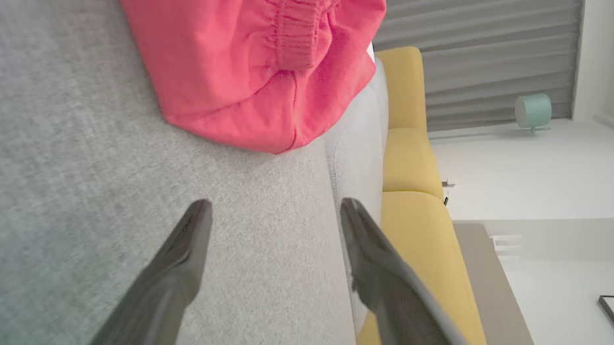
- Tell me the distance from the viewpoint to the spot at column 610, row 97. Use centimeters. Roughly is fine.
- That's 314 cm.
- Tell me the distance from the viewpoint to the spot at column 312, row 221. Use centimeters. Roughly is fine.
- That's 29 cm.
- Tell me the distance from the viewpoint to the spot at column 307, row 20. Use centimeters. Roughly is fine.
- That's 14 cm.
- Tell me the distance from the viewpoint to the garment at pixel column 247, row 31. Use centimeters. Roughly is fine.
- That's 14 cm.
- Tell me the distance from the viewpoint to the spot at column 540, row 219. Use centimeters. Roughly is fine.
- That's 187 cm.
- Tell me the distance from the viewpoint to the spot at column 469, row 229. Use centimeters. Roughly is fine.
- That's 191 cm.
